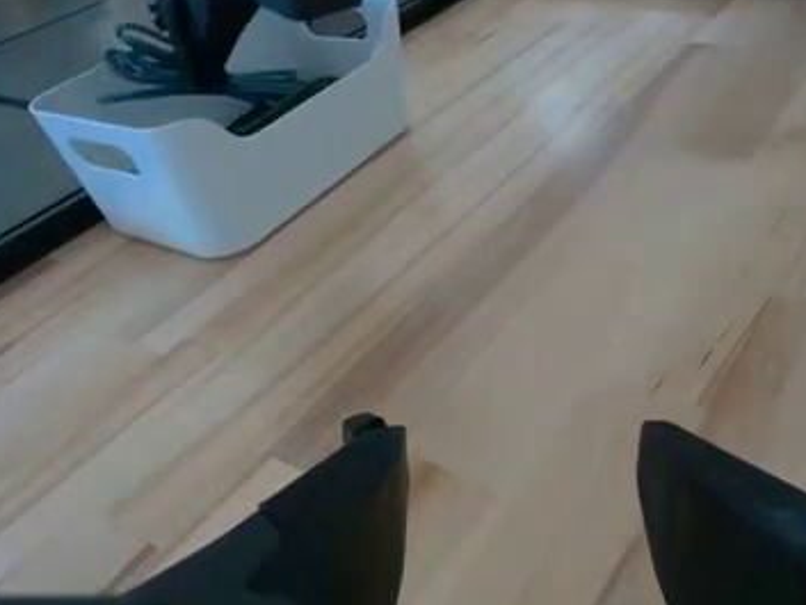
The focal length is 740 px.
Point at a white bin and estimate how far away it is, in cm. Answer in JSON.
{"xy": [195, 188], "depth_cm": 37.9}
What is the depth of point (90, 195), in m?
0.439
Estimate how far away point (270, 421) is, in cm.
30.4
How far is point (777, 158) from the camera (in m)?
0.395
